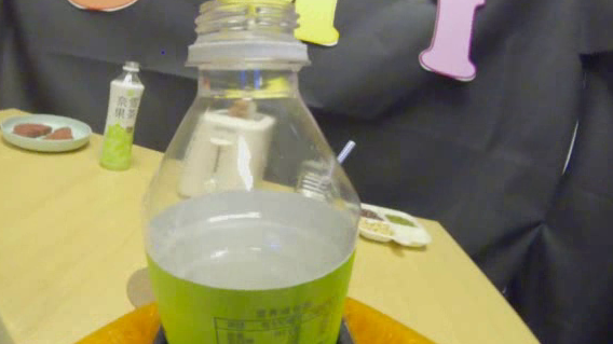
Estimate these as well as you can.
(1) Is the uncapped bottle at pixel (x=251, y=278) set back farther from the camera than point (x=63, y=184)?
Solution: nope
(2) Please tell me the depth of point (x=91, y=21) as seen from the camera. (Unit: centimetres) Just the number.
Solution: 68.4
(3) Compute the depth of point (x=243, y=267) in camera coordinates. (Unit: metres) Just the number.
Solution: 0.081
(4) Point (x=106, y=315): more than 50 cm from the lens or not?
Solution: nope
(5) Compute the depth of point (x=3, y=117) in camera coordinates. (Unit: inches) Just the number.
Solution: 25.5
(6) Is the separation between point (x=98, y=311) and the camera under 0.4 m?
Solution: yep
